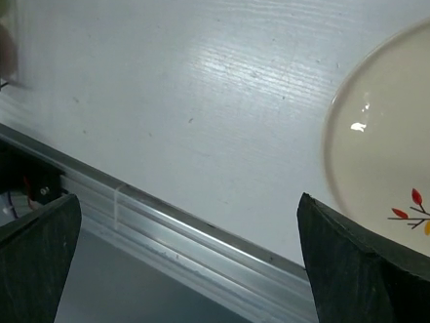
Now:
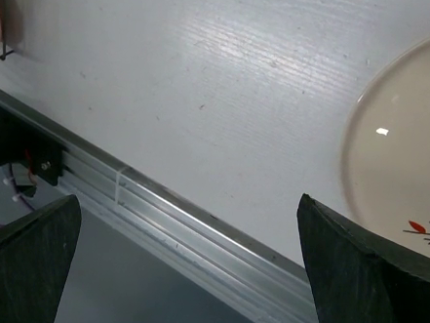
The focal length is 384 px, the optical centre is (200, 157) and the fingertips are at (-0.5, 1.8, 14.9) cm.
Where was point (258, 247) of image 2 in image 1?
[256, 250]
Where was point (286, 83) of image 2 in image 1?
[267, 91]
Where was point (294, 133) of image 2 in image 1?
[279, 136]
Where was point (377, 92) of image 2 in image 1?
[350, 91]
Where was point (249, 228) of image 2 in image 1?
[245, 232]
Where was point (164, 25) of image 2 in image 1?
[149, 47]
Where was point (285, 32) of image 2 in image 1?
[261, 44]
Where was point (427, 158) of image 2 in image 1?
[401, 148]
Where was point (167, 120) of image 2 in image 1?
[159, 136]
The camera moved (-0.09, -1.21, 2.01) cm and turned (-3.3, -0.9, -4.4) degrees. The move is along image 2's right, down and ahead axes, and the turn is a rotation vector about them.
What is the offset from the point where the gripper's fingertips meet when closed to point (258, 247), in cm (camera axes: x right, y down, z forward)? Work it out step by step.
In image 1: (256, 250)
Lens distortion: small
Without the rotation = (256, 250) rotated by (3.3, 0.9, 4.4) degrees = (255, 231)
Shift in y = 231 - 247 = -16 px
Pixels from centre = 231 - 157 = 74 px
Depth = (focal length × move down - pixels from centre × move ahead) / shift = (384 × (-1.21) - 74 × 2.01) / (-16) = (-464.64 - 148.74) / (-16) = -613.38 / (-16) = 38.3 cm
Right of the camera = (x - centre x) × depth / focal length = (258 - 200) × 38.3 / 384 = 5.8 cm
Down from the camera = (y - centre y) × depth / focal length = (247 - 157) × 38.3 / 384 = 9.0 cm
From the fingertips = (right, down, depth) - fingertips = (5.8, 9.0, 38.3) - (-0.5, 1.8, 14.9) = (6.3, 7.2, 23.4) cm
Between the fingers? no
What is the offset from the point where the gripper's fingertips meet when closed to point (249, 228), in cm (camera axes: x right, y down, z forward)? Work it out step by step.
In image 1: (245, 232)
Lens distortion: small
Without the rotation = (245, 232) rotated by (3.3, 0.9, 4.4) degrees = (246, 213)
Shift in y = 213 - 228 = -15 px
Pixels from centre = 213 - 157 = 56 px
Depth = (focal length × move down - pixels from centre × move ahead) / shift = (384 × (-1.21) - 56 × 2.01) / (-15) = (-464.64 - 112.56) / (-15) = -577.2 / (-15) = 38.5 cm
Right of the camera = (x - centre x) × depth / focal length = (249 - 200) × 38.5 / 384 = 4.9 cm
Down from the camera = (y - centre y) × depth / focal length = (228 - 157) × 38.5 / 384 = 7.1 cm
From the fingertips = (right, down, depth) - fingertips = (4.9, 7.1, 38.5) - (-0.5, 1.8, 14.9) = (5.4, 5.3, 23.6) cm
Between the fingers? no
